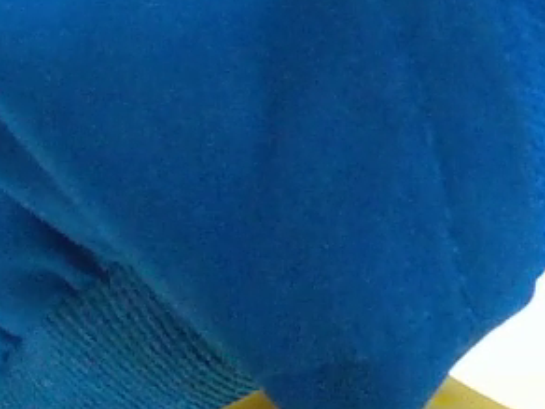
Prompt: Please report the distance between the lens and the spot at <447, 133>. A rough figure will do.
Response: 3 inches.

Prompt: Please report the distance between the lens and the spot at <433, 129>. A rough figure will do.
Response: 3 inches.

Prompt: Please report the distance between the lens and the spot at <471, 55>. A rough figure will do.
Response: 3 inches.

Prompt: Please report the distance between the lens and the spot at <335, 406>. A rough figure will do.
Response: 3 inches.

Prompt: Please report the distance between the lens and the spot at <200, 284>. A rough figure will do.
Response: 3 inches.

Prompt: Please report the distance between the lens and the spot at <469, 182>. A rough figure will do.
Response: 3 inches.

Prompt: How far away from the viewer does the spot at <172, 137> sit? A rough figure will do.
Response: 3 inches.

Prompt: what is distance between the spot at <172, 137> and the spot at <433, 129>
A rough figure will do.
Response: 1 inch.

